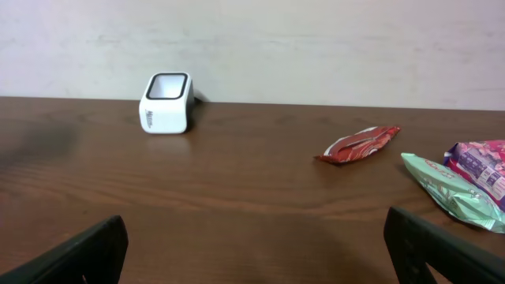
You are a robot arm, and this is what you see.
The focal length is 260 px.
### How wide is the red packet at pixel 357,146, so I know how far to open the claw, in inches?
1.6in

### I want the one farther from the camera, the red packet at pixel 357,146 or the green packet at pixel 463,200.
The red packet

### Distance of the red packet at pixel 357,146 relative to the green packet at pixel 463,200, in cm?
15.5cm

